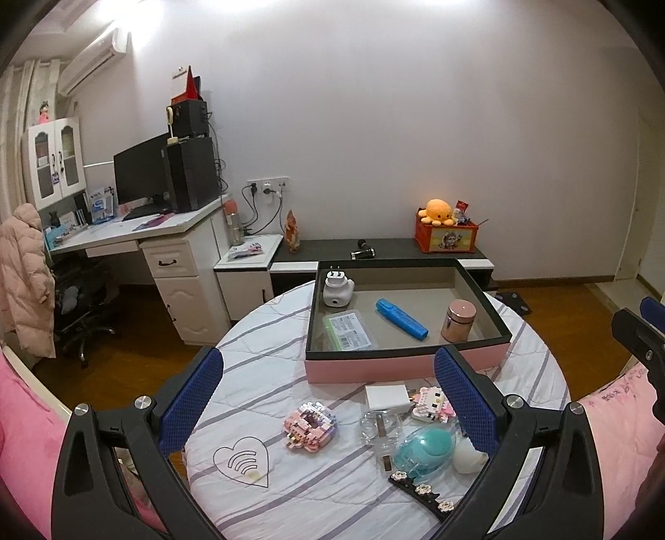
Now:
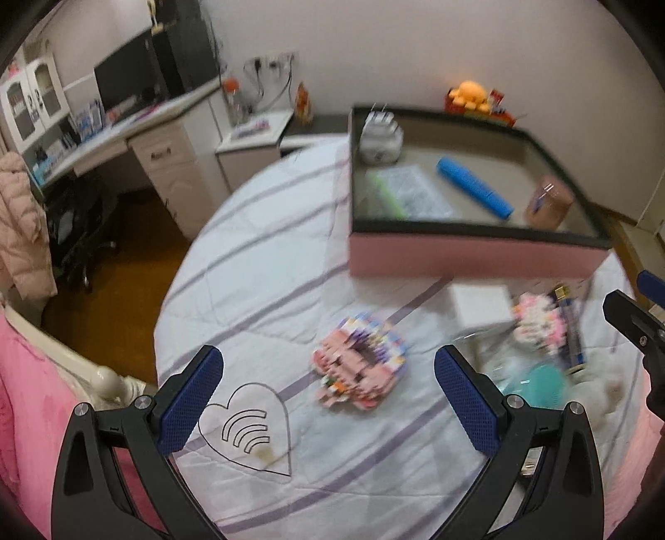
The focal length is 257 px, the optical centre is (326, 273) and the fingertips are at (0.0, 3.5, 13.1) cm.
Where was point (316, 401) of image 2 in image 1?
[284, 446]
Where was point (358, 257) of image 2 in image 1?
[310, 372]
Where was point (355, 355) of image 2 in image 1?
[305, 421]
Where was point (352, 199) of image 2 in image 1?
[308, 340]
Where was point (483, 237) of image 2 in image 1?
[393, 356]
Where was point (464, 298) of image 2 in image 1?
[373, 393]
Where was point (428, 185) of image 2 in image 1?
[361, 324]
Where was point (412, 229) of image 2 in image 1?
[342, 356]
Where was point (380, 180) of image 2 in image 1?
[331, 322]
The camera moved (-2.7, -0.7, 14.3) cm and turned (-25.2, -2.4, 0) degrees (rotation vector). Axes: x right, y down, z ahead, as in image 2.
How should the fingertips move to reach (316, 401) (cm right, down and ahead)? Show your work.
Match in image 1: (284, 446)
Lens distortion: too large to triangulate
Estimated depth ≈ 14.4 cm
Right of the camera ≈ -0.6 cm
Down from the camera ≈ 7.9 cm
From the fingertips = (right, down, depth) - fingertips = (-0.6, 7.9, 14.4) - (0.0, 3.5, 13.1) = (-0.6, 4.4, 1.3) cm
Would the fingertips close on that exact spot? no
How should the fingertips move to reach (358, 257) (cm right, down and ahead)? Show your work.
Match in image 1: (310, 372)
Lens distortion: small
Corrected for the turn = (310, 372) rotated by (25.2, 2.4, 0) degrees = (322, 254)
Parallax in x = 322 - 358 = -36 px
Pixels from centre = 322 - 326 = -4 px
Depth = (focal length * move right - pixels from centre * move ahead) / parallax = (257 * (-2.7) - (-4) * 14.3) / (-36) = (-693.9 - (-57.2)) / (-36) = -636.7 / (-36) = 17.7 cm
Right of the camera = (x - centre x) * depth / focal length = (358 - 326) * 17.7 / 257 = 2.2 cm
Down from the camera = (y - centre y) * depth / focal length = (257 - 273) * 17.7 / 257 = -1.1 cm
From the fingertips = (right, down, depth) - fingertips = (2.2, -1.1, 17.7) - (0.0, 3.5, 13.1) = (2.2, -4.6, 4.6) cm
Would the fingertips close on that exact spot? no
